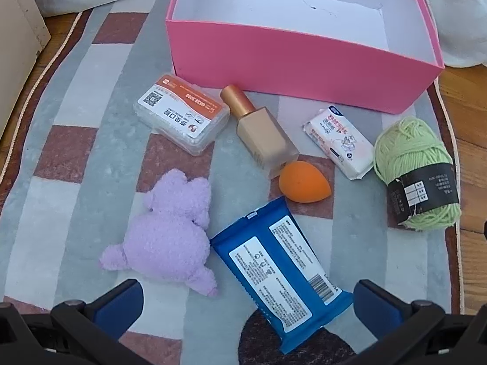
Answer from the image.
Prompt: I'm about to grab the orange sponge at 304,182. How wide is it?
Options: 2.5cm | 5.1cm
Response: 5.1cm

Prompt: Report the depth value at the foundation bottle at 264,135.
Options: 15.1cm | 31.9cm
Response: 31.9cm

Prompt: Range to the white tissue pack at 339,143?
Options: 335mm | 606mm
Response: 335mm

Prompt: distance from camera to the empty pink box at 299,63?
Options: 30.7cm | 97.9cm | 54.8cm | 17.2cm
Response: 30.7cm

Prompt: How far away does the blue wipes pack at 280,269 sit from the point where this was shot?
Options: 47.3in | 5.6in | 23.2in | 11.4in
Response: 11.4in

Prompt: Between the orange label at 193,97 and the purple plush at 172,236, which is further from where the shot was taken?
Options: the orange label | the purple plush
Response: the orange label

